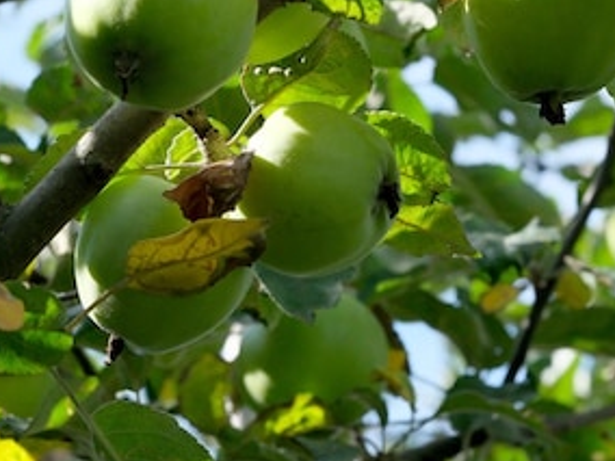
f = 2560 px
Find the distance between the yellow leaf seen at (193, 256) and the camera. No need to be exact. 32in
